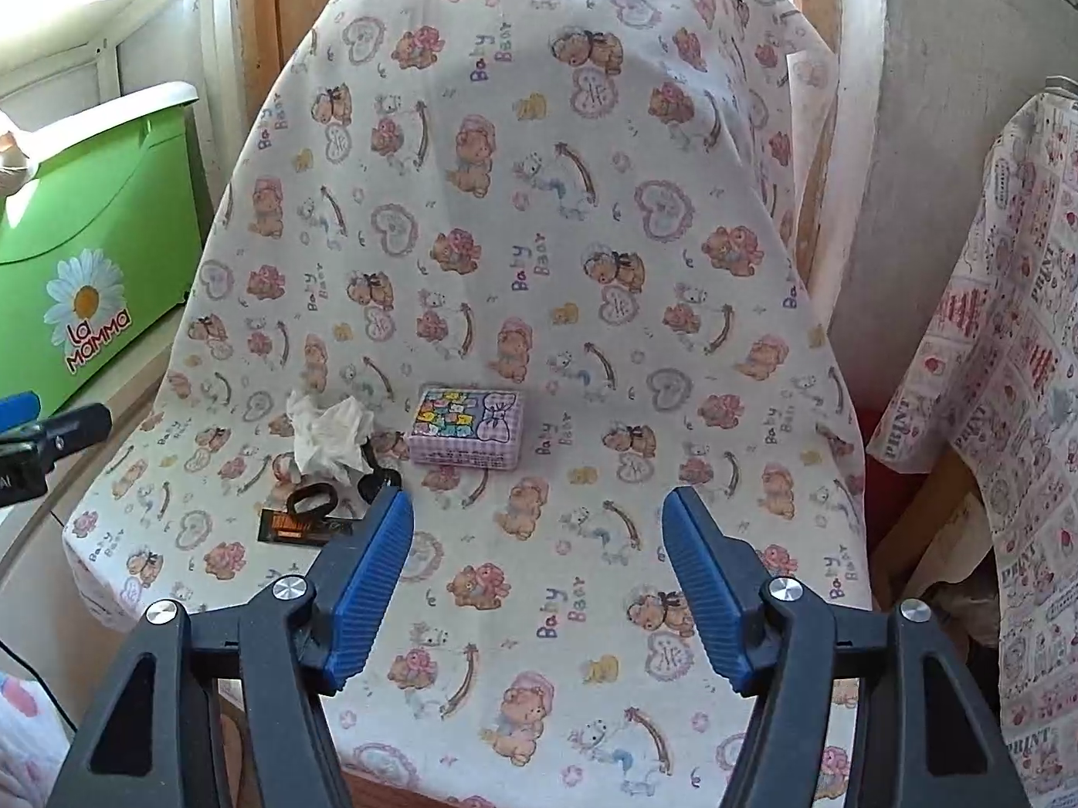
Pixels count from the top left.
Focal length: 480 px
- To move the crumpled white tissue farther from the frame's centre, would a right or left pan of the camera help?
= right
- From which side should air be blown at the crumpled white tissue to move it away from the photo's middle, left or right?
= right
